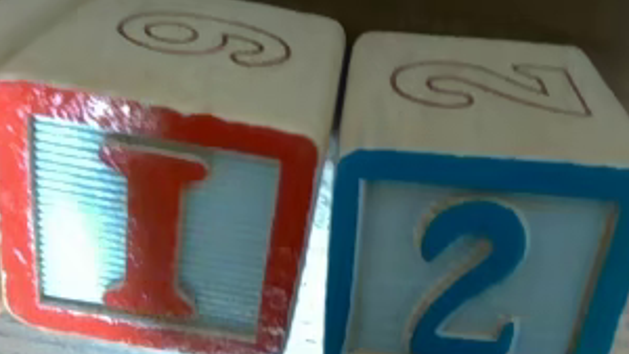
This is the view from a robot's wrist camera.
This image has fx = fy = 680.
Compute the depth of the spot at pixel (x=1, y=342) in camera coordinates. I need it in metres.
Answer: roughly 0.120 metres
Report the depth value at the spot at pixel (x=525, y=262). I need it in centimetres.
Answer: roughly 6.3 centimetres
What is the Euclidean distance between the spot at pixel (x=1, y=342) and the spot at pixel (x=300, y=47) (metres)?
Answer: roughly 0.082 metres
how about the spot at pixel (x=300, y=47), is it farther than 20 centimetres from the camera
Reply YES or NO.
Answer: NO
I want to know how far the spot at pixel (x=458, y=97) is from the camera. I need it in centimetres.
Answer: roughly 6.8 centimetres
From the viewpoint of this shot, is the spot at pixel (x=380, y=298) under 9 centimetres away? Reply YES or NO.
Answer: YES
